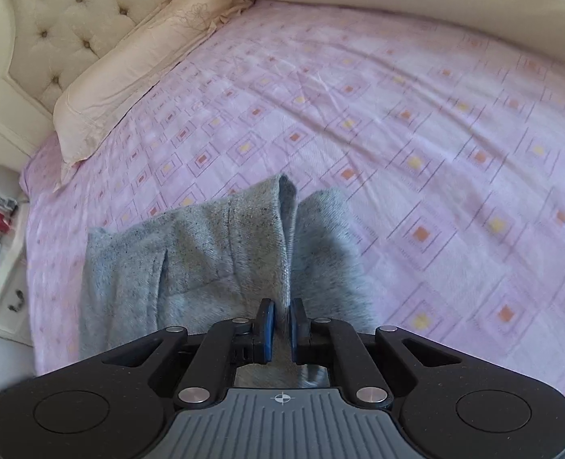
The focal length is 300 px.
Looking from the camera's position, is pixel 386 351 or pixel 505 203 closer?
pixel 386 351

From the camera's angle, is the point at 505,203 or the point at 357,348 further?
the point at 505,203

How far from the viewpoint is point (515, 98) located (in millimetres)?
208

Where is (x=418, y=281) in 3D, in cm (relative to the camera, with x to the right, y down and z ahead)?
(9.1, 3.4, 18.6)

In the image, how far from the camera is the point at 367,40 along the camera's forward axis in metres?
0.339

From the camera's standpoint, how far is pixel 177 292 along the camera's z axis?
19.1cm

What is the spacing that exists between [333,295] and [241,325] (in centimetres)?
7.5

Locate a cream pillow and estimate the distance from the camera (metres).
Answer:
(132, 78), 0.601 metres

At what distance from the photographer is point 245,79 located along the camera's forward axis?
1.337 feet

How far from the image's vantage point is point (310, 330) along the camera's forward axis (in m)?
0.101

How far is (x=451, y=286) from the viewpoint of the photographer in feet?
0.572

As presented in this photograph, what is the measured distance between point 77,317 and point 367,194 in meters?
0.397

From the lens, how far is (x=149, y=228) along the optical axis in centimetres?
22.2

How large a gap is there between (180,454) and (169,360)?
1.46 inches

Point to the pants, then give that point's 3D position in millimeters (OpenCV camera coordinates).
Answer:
(220, 251), at (-37, 13, 179)

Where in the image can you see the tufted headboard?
(55, 21)

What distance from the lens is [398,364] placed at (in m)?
0.069

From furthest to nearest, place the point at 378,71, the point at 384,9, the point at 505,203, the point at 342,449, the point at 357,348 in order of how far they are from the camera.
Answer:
the point at 384,9
the point at 378,71
the point at 505,203
the point at 357,348
the point at 342,449

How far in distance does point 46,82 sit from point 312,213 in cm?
110.2

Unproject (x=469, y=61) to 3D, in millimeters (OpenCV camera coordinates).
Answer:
(209, -191, 252)
